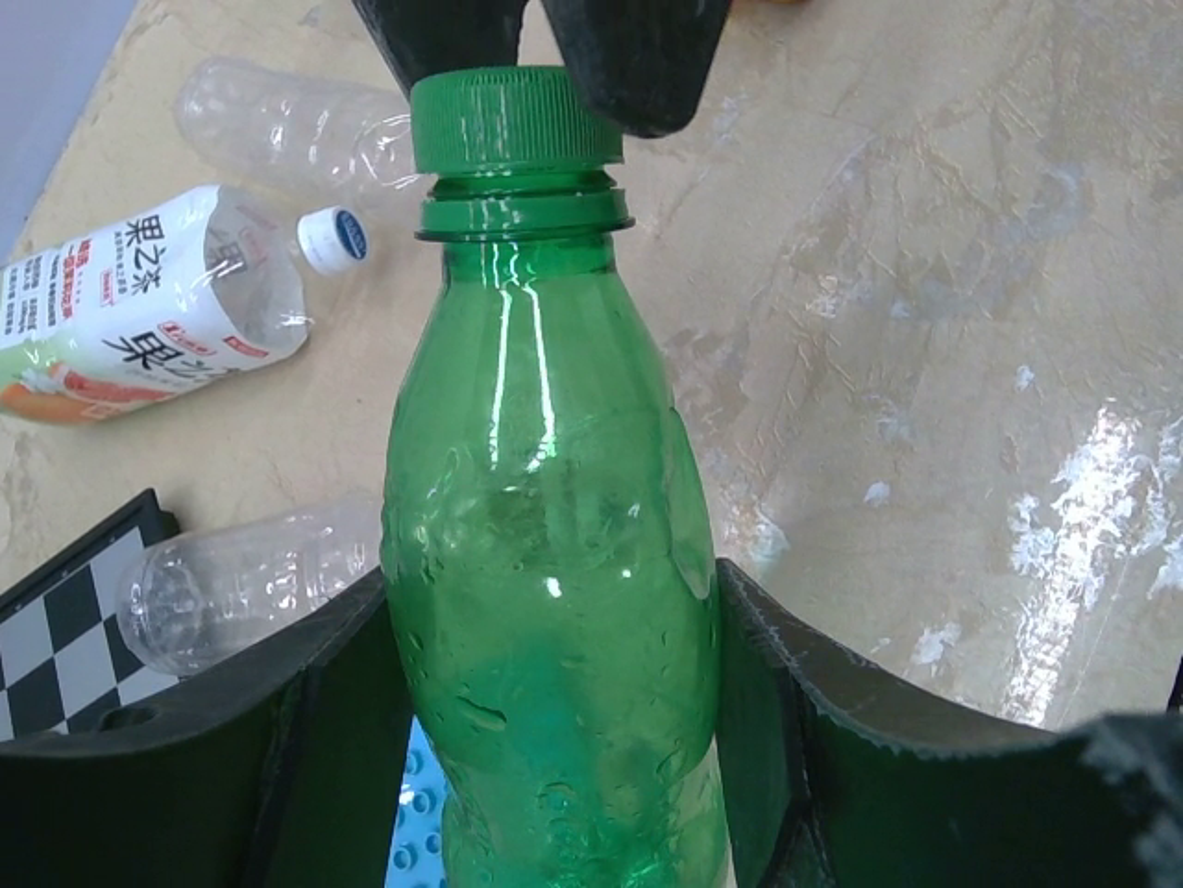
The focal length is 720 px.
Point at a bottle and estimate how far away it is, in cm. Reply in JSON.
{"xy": [548, 563], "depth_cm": 9.8}
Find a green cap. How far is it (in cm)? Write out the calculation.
Position in the image: (483, 119)
Edges: (513, 66), (519, 168)
Size in pixels = √((519 - 513)² + (168 - 66)²) = 102 px
True size ≈ 1.2 cm
Depth = focal length × true size / size in pixels = 720 × 1.2 / 102 = 8.5 cm
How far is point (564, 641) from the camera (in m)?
0.100
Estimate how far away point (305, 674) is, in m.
0.086
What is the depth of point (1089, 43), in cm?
29.4
